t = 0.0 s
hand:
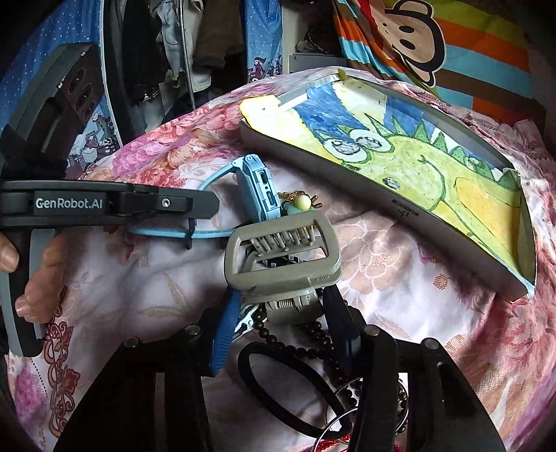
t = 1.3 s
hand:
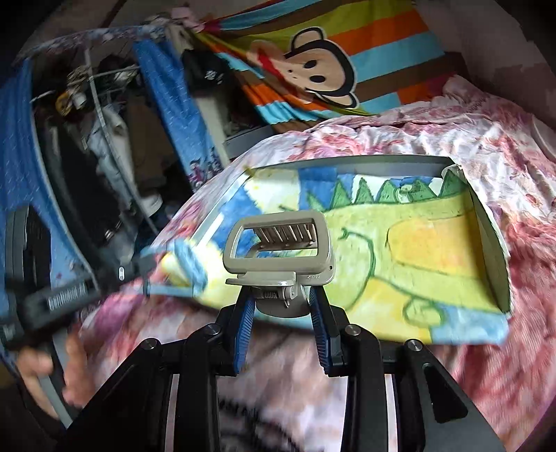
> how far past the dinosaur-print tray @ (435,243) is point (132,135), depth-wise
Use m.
0.566 metres
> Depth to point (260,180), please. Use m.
0.371 metres
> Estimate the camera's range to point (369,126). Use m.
0.873 metres
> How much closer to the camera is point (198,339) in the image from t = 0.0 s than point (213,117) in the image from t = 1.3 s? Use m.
1.187 metres
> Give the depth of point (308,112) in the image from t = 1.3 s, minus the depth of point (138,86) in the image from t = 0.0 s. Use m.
0.627 metres
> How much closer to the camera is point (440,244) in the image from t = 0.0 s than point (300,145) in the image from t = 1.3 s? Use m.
0.377 metres
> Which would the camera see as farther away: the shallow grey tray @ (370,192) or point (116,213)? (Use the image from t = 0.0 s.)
the shallow grey tray @ (370,192)
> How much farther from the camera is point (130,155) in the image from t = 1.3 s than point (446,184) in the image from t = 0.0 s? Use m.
0.608 metres
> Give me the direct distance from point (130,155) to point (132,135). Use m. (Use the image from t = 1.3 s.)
0.102 metres
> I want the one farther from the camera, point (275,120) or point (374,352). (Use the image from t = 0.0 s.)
point (275,120)
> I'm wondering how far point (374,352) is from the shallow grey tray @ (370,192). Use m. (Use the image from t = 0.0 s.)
0.126 metres
